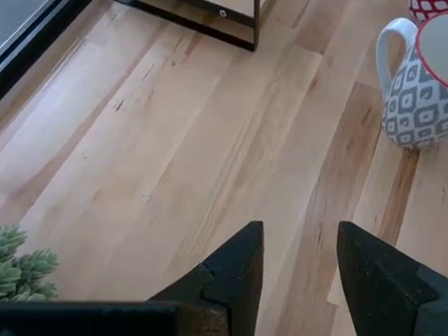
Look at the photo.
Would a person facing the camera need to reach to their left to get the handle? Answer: yes
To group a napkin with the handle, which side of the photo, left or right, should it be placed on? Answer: right
